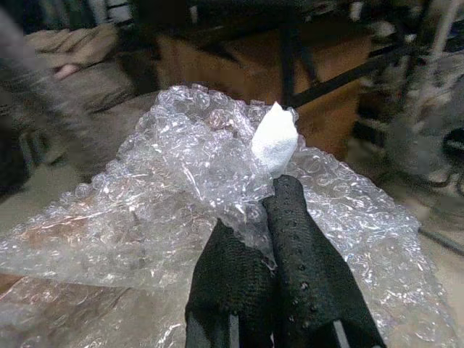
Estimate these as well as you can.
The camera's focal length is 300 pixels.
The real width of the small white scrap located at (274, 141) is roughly 1.3 centimetres.
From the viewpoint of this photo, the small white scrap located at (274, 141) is 8.5 centimetres away.
